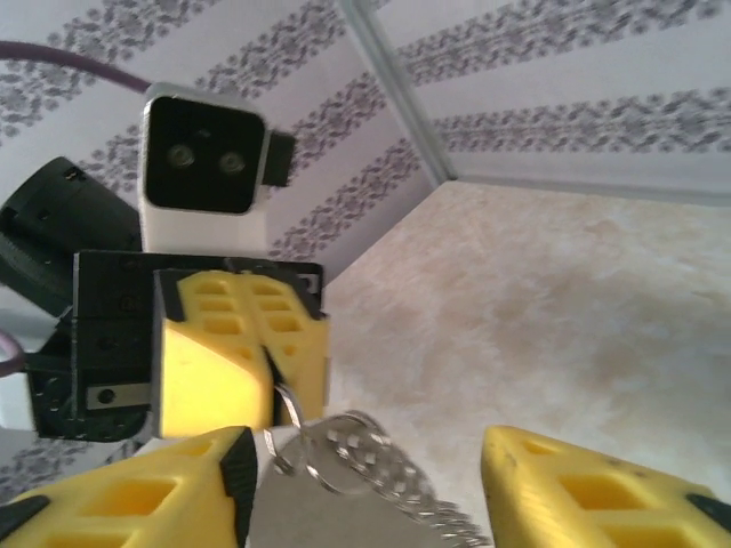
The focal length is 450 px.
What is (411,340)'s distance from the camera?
0.55 meters

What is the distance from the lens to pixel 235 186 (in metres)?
0.18

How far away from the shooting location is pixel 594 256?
1.589ft

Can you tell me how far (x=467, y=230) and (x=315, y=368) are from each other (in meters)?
0.56

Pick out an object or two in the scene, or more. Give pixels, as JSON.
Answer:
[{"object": "keyring", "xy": [344, 441]}]

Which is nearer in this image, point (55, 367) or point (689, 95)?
point (55, 367)

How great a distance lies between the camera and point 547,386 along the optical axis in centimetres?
39.7

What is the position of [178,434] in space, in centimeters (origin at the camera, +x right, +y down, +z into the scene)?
(-5.1, 4.3, 12.3)

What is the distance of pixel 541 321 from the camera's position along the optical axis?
45.6cm

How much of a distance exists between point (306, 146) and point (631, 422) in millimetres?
615

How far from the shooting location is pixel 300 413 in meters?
0.12

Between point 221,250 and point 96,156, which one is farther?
point 96,156

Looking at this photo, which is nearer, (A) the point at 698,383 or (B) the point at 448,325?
(A) the point at 698,383

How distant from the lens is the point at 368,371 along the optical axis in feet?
1.79

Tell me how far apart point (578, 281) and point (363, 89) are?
0.50 metres

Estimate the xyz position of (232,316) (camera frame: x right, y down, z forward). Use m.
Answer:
(-0.041, 0.012, 0.137)

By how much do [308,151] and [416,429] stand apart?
0.51 metres

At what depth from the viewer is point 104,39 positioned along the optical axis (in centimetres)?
59.8
